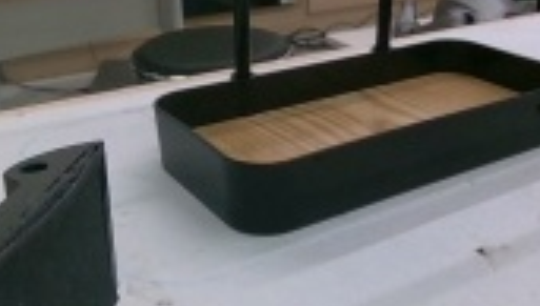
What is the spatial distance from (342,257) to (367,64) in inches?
6.42

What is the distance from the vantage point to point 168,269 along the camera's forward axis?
0.803ft

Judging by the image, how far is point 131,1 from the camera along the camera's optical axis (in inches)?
78.15

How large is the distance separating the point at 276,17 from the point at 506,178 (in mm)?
2692

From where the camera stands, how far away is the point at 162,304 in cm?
22.7

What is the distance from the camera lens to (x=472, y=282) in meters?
0.231

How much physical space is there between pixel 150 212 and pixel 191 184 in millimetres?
21

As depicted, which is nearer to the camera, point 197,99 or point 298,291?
point 298,291

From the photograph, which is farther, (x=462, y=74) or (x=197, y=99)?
(x=462, y=74)

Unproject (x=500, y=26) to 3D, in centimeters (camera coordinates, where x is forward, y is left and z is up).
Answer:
(56.0, -19.2, 10.5)

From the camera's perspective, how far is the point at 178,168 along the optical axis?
301 millimetres

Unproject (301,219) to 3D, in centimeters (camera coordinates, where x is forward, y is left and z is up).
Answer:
(26.6, -1.3, -2.6)

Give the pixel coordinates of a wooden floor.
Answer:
(361, 121)

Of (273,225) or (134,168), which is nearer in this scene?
(273,225)

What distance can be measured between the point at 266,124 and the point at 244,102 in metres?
0.017

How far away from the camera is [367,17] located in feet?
10.336

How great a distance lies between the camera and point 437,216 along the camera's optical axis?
27.4 centimetres

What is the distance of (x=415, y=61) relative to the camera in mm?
398
